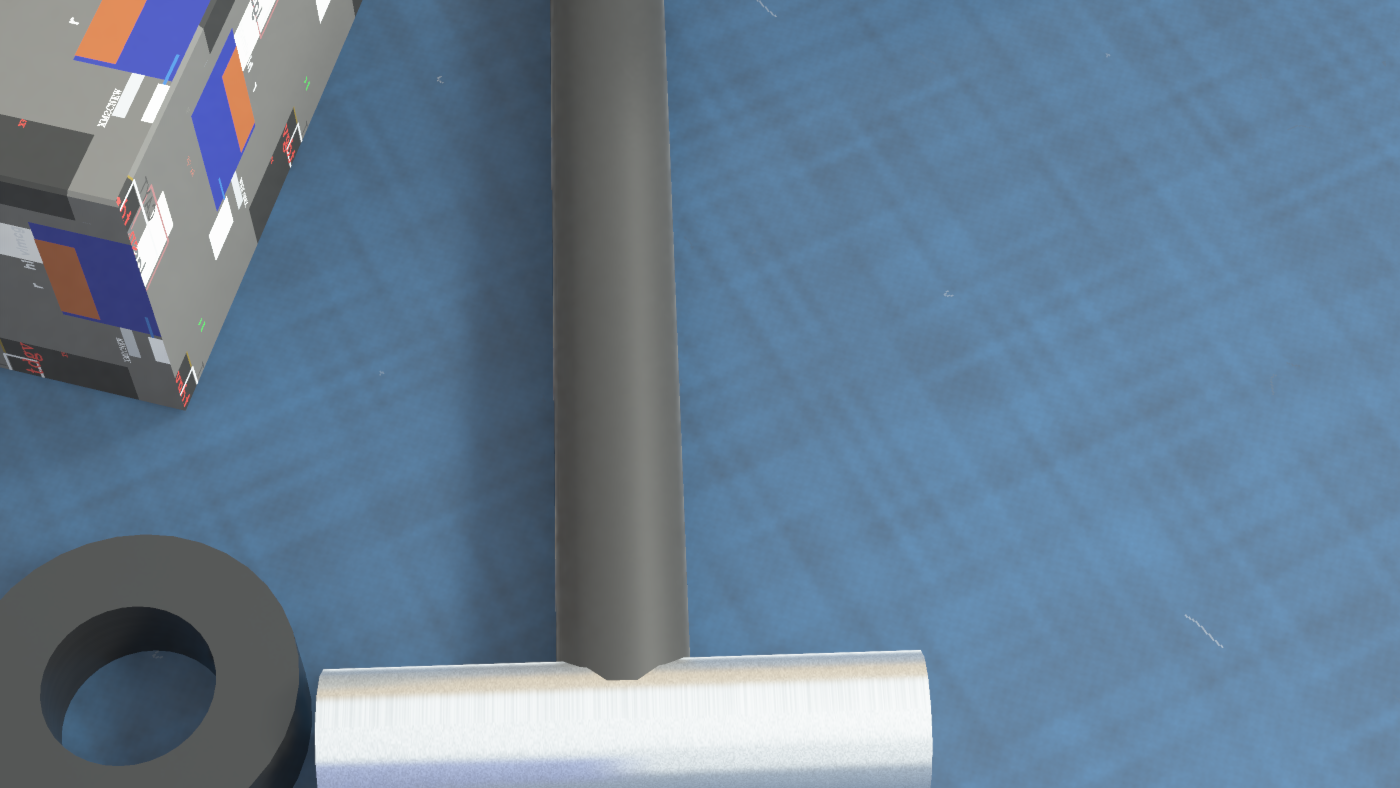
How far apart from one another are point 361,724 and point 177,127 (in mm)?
117

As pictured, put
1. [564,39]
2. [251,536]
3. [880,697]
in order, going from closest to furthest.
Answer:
1. [880,697]
2. [251,536]
3. [564,39]

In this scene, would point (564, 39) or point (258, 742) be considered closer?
point (258, 742)

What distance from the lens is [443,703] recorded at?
0.454m

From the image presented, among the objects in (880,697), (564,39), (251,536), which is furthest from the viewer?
(564,39)

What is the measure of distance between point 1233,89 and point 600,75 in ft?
0.467

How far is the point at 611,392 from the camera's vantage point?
48.9 centimetres

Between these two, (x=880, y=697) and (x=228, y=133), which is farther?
(x=228, y=133)

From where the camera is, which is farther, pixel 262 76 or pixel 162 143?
pixel 262 76

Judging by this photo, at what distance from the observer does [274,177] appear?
538 millimetres

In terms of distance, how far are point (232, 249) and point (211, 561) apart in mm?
76

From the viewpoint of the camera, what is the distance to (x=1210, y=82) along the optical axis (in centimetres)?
56.2

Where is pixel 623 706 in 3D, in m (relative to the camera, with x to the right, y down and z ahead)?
(-0.014, 0.056, 0.454)

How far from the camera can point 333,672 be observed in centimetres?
46.3

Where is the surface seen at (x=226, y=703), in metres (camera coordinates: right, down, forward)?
(-0.086, 0.056, 0.462)

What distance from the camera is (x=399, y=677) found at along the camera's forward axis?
0.459 m

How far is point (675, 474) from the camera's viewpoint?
487mm

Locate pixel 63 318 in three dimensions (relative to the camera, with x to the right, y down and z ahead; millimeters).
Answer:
(-124, -15, 496)

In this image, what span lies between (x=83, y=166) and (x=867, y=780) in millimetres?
180

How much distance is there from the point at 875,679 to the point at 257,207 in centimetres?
17.1

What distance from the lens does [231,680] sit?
0.464 meters

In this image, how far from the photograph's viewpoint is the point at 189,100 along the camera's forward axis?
0.478m

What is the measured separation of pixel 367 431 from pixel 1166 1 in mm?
207
